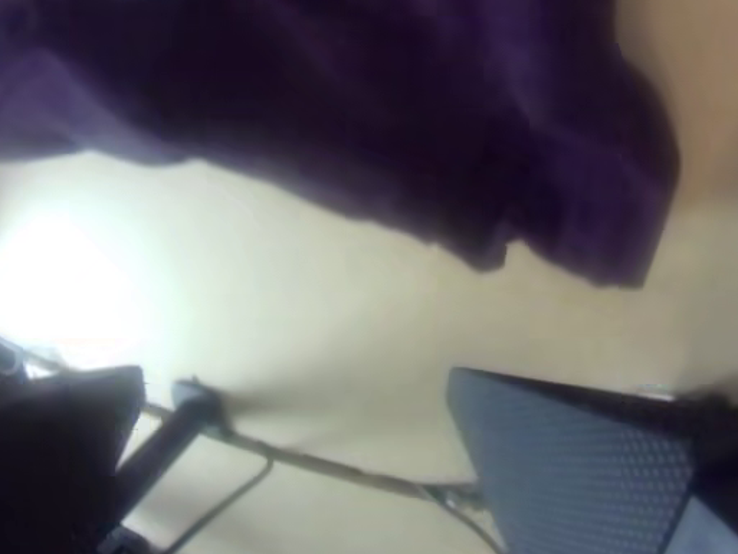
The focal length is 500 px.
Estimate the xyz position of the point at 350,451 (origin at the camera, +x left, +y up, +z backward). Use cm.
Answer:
(1.1, -12.3, -33.4)

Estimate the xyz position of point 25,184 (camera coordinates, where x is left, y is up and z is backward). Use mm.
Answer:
(279, 74, -328)

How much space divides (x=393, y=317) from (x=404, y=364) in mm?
32

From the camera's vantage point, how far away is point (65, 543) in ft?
0.218

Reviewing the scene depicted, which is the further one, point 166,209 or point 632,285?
point 166,209

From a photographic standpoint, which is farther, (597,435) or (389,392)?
(389,392)

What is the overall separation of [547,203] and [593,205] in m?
0.022

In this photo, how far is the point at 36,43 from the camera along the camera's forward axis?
0.792 ft

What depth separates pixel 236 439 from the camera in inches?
14.44

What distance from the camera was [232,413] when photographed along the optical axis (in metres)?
0.356

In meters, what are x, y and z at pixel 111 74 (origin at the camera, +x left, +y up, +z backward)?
(0.141, 0.114, -0.232)

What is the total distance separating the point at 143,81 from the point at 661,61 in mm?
261

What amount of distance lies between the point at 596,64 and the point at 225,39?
17.7 cm

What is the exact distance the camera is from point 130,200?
29.9cm

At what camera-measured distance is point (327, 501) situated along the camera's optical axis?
367 mm

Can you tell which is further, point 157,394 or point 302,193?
point 157,394

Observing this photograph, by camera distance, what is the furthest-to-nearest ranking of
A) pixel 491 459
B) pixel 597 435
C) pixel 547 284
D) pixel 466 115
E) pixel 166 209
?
pixel 166 209, pixel 547 284, pixel 466 115, pixel 491 459, pixel 597 435

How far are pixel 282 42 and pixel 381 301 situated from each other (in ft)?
0.480

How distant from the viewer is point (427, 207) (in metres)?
0.228

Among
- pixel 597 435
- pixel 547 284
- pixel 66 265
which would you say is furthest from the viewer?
pixel 66 265

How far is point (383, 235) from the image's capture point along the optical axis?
25.7cm

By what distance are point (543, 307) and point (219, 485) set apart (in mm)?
326

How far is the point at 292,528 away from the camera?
0.402m
